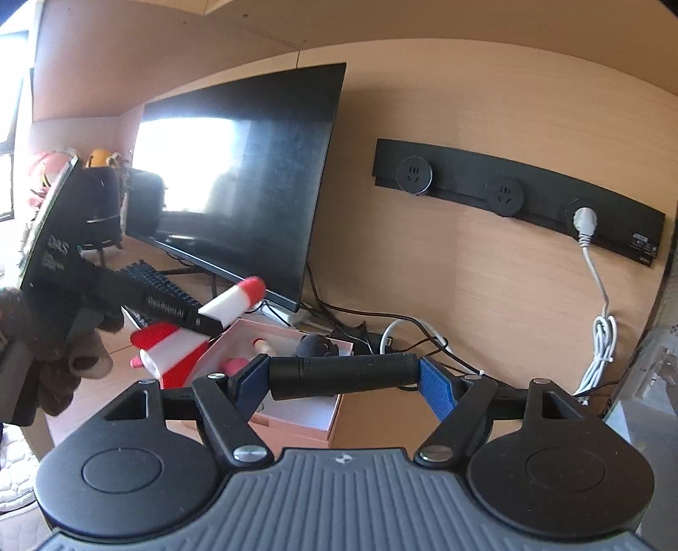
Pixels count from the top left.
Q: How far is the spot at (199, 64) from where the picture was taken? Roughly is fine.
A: Its depth is about 0.60m.
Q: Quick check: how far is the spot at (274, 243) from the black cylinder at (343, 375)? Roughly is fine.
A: Straight line: 0.43m.
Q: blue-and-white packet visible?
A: No.
